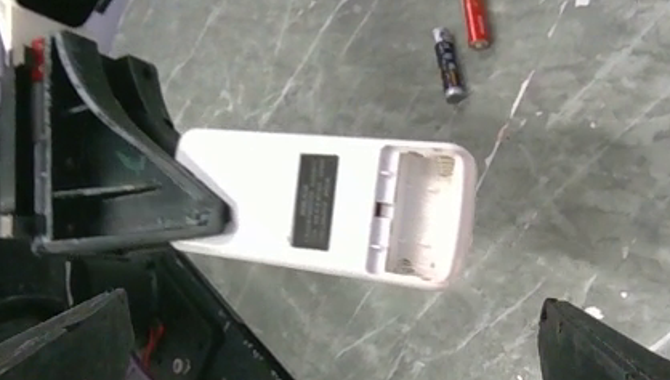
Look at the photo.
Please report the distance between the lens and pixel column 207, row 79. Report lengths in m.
Roughly 0.564 m from the viewpoint.
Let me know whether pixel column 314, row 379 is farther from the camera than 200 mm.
Yep
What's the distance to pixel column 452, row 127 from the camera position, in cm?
Pixel column 452, row 127 sits about 36.3 cm away.
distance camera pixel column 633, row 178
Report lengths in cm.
Estimated at 28.4 cm.
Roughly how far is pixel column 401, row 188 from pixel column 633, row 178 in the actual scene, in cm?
Approximately 10.2 cm.
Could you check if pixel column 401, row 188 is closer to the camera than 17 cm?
Nope
